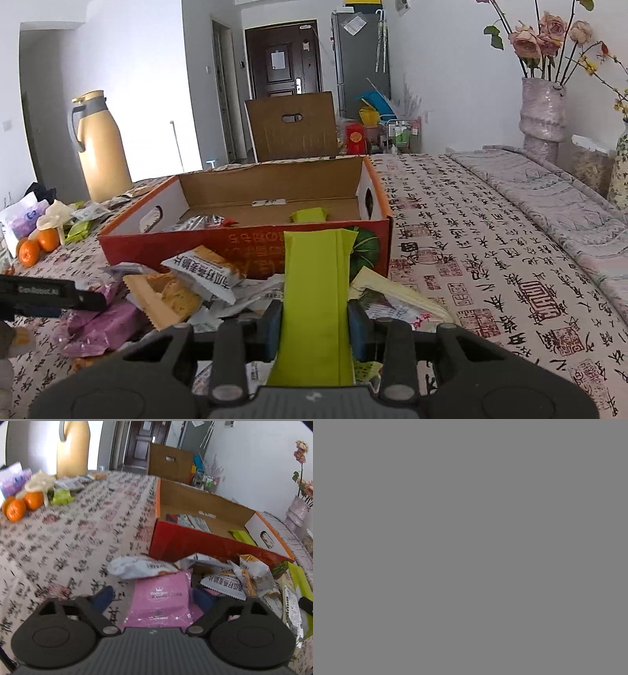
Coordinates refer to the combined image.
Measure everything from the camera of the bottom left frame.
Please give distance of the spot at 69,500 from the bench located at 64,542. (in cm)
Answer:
15.0cm
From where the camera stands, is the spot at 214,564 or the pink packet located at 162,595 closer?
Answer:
The pink packet located at 162,595
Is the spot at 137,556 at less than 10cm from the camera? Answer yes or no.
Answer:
No
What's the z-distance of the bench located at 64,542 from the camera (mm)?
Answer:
210mm
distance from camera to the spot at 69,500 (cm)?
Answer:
29.6cm
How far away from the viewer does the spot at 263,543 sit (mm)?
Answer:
325mm
